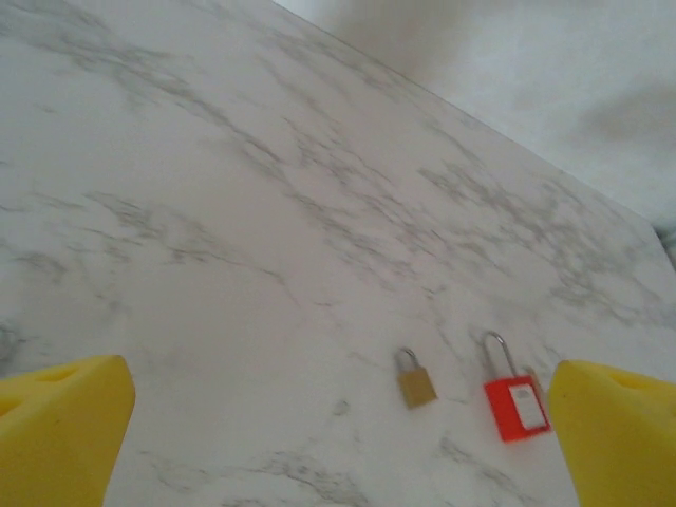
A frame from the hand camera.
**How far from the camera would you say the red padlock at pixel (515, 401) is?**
31.6 cm

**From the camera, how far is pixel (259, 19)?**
43.7 cm

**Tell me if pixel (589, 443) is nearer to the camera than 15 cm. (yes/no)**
Yes

